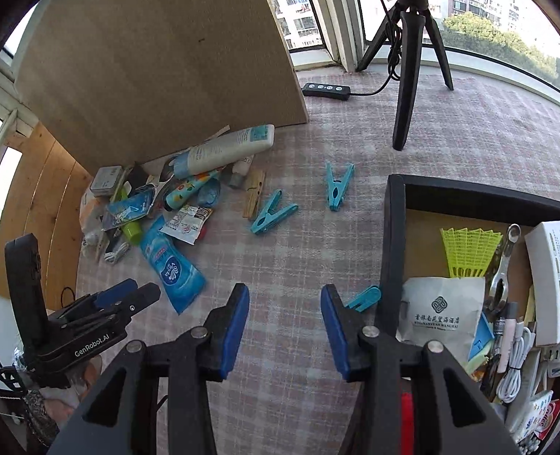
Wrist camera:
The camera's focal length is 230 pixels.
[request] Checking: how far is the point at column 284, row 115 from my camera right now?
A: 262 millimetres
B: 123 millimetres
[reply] A
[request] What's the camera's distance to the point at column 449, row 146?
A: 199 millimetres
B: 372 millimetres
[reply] A
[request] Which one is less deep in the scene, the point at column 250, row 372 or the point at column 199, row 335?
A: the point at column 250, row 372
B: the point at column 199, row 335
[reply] B
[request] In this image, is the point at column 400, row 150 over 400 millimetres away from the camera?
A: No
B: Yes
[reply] A
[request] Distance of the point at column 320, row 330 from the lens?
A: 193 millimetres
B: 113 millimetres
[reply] A
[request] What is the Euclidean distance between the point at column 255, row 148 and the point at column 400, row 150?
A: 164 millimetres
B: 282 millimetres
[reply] A
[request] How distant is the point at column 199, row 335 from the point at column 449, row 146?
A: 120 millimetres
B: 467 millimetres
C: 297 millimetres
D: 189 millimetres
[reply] C
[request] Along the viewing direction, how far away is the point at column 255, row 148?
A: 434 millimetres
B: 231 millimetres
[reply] B
